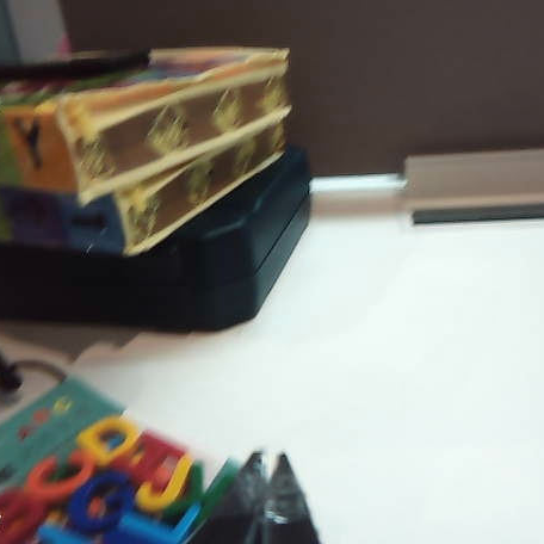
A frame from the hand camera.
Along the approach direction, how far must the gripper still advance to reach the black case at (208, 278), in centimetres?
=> 30.2 cm
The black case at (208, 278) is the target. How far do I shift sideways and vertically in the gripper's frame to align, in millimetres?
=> 82 mm left and 141 mm down
